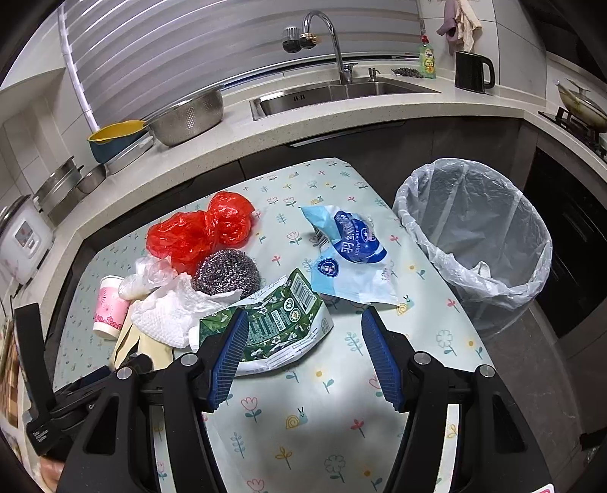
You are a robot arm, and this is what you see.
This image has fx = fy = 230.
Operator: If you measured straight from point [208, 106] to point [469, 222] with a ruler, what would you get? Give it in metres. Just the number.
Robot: 0.700
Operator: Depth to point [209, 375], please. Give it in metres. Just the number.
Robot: 0.071
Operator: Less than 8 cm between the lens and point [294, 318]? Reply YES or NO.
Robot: NO
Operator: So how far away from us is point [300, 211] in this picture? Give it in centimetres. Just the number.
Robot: 32.3
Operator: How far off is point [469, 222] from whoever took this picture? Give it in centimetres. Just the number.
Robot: 37.7
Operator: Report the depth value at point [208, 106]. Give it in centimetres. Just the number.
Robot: 51.9
